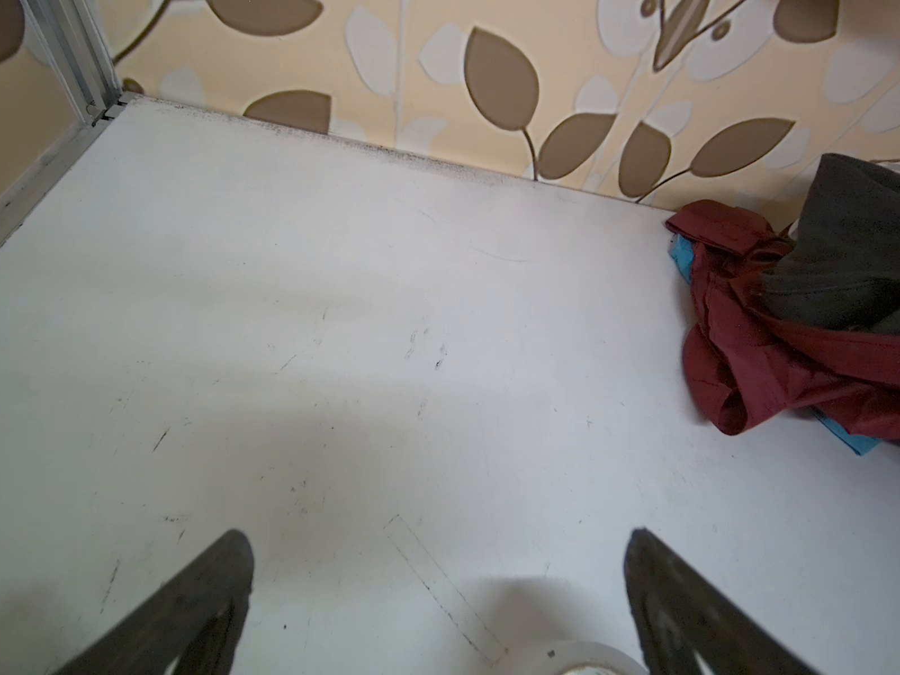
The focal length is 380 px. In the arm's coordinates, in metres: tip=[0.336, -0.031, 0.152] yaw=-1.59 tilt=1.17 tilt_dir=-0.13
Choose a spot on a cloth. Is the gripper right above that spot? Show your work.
Cloth: pixel (882, 268)
Going straight down, the gripper lands at: (373, 615)
Offset right in the image: about 0.384 m
Offset up in the image: about 0.213 m
Image right, in the arm's axes = (cos(yaw), sin(yaw)) = (cos(-1.59), sin(-1.59)) = (-0.019, -1.000)
Image up, in the arm's axes = (-sin(yaw), cos(yaw)) = (1.000, -0.019)
Move = offset right * image right + offset up * image up = 0.384 * (-0.019, -1.000) + 0.213 * (1.000, -0.019) = (0.206, -0.388) m
Target = tip + move = (0.336, -0.031) + (0.206, -0.388) = (0.542, -0.419) m
Distance to move = sqrt(0.206^2 + (-0.388)^2) = 0.439 m
Lined up (within 0.02 m)? 0.439 >= 0.02, so no
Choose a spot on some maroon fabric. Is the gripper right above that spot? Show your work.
Maroon fabric: pixel (886, 390)
Going straight down, the gripper lands at: (373, 615)
Offset right in the image: about 0.388 m
Offset up in the image: about 0.135 m
Image right, in the arm's axes = (cos(yaw), sin(yaw)) = (cos(-1.59), sin(-1.59)) = (-0.019, -1.000)
Image up, in the arm's axes = (-sin(yaw), cos(yaw)) = (1.000, -0.019)
Move = offset right * image right + offset up * image up = 0.388 * (-0.019, -1.000) + 0.135 * (1.000, -0.019) = (0.128, -0.391) m
Target = tip + move = (0.336, -0.031) + (0.128, -0.391) = (0.464, -0.422) m
Distance to move = sqrt(0.128^2 + (-0.391)^2) = 0.411 m
Lined up (within 0.02 m)? 0.411 >= 0.02, so no
